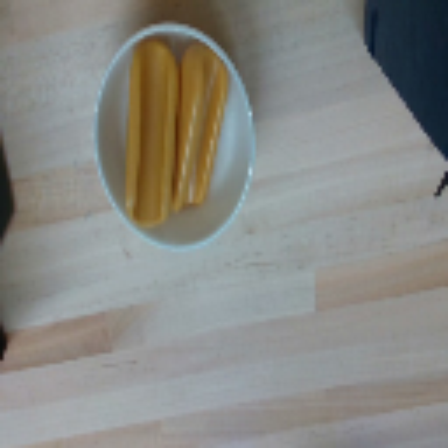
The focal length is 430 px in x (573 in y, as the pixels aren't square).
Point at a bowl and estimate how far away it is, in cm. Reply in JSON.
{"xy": [190, 229], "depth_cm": 34.9}
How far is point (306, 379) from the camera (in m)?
0.438
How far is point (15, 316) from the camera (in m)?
0.410
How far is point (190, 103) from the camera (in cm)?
32.2
